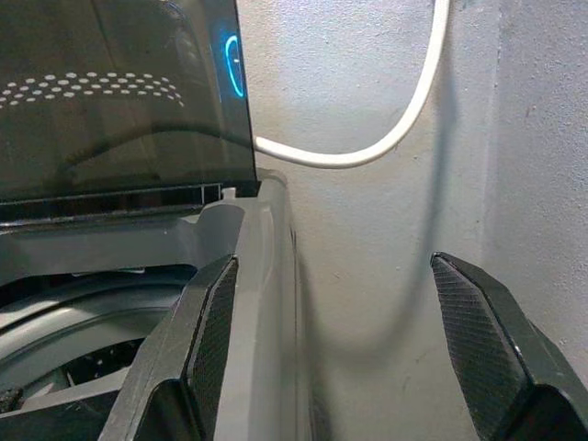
How far from the camera would you say the surface at (243, 355) is? A rough figure will do. Depth: 21 cm.
How far from the camera would you say the surface at (227, 225) is? A rough figure will do. Depth: 43 cm.
How far from the camera would you say the surface at (564, 73) is? A rough figure will do. Depth: 44 cm.
How far from the camera would you say the surface at (442, 197) is? A rough figure will do. Depth: 65 cm.
How far from the camera would you say the surface at (251, 218) is? A rough figure will do. Depth: 38 cm.
How far from the camera would you say the surface at (286, 298) is? A rough figure will do. Depth: 30 cm.
